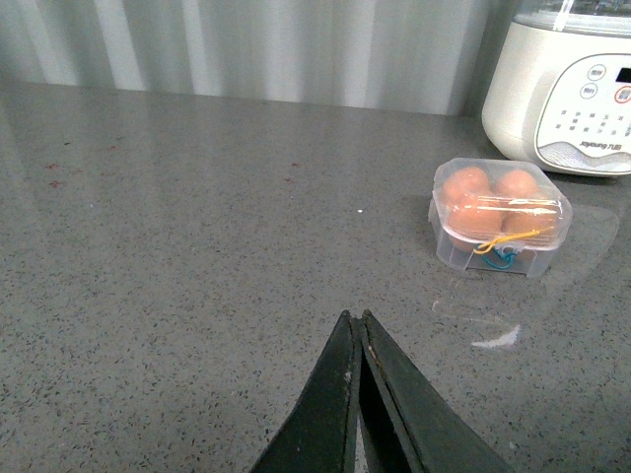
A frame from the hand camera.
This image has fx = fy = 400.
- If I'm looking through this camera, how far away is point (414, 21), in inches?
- 25.7 in
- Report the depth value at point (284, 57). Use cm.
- 70.2 cm
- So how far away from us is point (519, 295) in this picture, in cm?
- 31.2 cm
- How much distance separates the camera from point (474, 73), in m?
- 0.689 m
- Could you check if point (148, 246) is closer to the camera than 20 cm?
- nope
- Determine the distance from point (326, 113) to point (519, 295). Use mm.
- 490 mm
